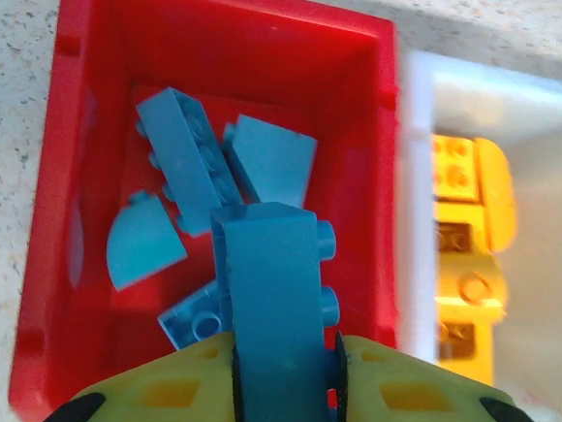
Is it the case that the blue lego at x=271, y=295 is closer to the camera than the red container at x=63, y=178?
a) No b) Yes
b
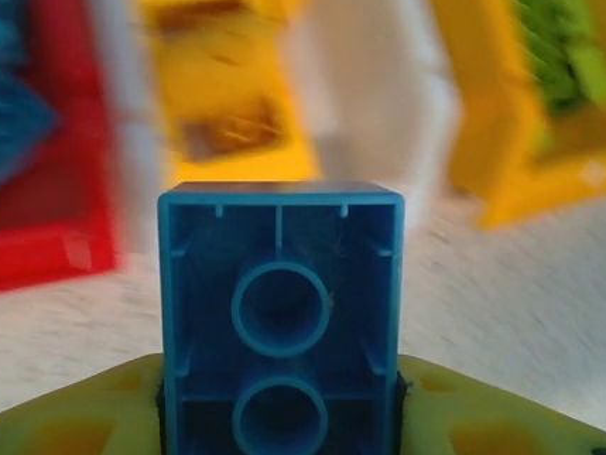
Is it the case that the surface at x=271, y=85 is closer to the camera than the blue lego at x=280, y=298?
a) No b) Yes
a
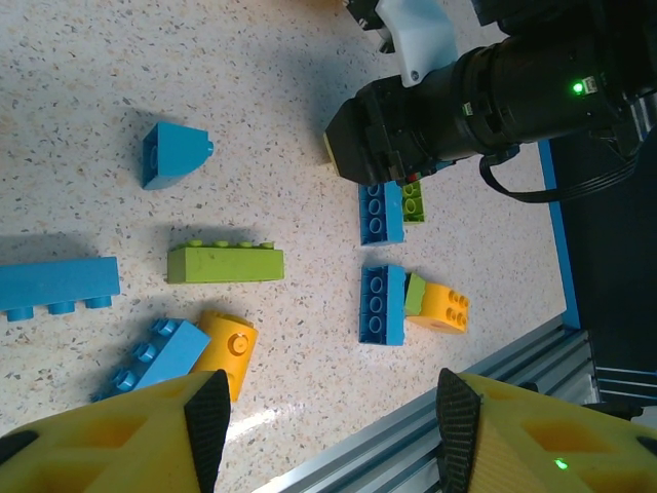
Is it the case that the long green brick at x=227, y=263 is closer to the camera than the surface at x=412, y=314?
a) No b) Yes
b
